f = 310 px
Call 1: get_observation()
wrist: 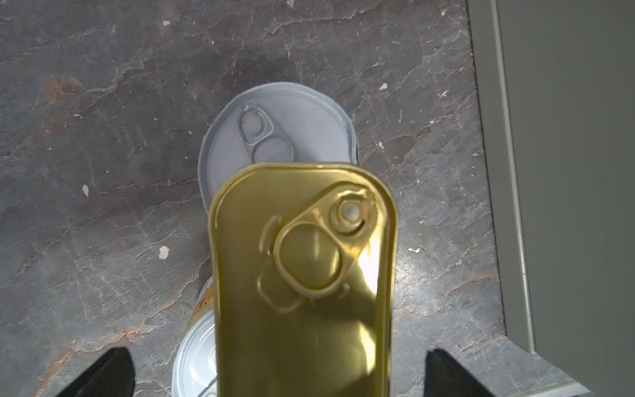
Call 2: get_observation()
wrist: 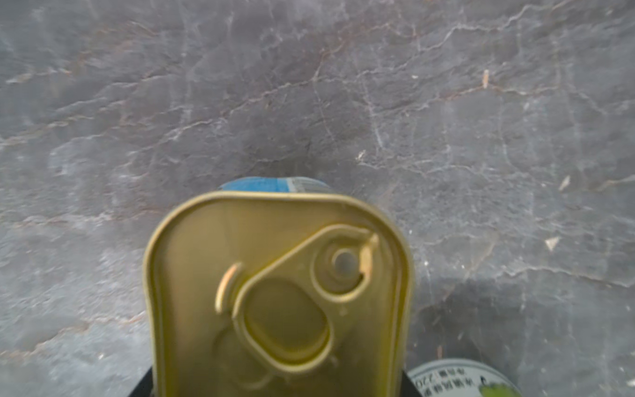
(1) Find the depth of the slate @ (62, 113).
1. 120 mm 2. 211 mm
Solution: 1.
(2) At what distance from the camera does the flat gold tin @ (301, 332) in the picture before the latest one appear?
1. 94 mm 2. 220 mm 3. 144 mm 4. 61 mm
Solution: 1.
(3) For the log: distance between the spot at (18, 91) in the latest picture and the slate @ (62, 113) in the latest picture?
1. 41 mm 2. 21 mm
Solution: 2.
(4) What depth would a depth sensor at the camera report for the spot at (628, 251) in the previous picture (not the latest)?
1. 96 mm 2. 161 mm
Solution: 2.
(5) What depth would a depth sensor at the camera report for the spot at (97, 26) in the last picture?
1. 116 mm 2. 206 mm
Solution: 1.
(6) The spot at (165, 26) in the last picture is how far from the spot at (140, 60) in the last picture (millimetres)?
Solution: 17 mm
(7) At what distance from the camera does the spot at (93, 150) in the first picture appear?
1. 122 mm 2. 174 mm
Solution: 2.
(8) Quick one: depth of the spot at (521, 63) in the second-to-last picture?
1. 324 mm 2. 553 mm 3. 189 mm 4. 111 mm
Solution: 3.
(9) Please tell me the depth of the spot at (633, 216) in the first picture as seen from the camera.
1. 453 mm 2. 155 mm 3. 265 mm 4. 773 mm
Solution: 2.
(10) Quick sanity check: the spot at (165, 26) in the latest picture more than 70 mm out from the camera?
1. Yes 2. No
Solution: 1.
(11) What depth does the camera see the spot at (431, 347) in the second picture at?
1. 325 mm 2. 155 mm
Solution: 2.
